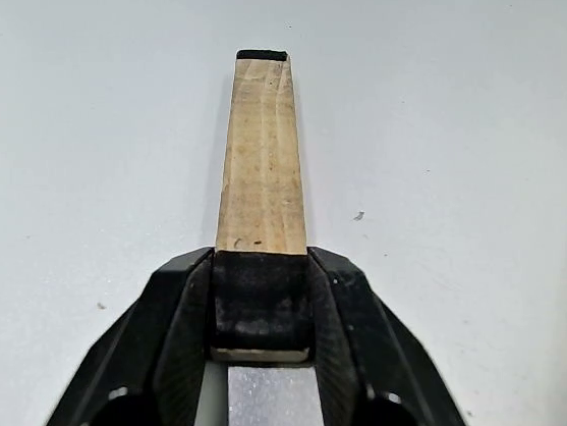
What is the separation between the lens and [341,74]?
175mm

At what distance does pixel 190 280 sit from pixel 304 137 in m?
0.10

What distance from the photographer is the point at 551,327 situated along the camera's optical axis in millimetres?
100

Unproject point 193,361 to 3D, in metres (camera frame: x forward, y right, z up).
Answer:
(0.069, -0.021, -0.035)

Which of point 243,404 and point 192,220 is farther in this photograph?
point 192,220

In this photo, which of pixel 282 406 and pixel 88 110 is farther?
pixel 88 110

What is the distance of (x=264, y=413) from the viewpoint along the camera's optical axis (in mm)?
79

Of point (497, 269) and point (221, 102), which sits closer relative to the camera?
point (497, 269)

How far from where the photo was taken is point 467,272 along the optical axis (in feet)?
0.36

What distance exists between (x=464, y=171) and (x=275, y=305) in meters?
0.10

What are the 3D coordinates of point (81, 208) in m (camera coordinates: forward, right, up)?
(0.112, -0.075, 0.002)

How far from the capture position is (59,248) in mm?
102

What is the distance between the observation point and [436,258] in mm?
111

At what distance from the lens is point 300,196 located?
0.11 m

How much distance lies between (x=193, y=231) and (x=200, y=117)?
63 millimetres

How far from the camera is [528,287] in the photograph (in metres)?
0.11

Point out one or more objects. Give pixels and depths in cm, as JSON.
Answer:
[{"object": "short wooden bar", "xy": [262, 154], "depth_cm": 12.0}]
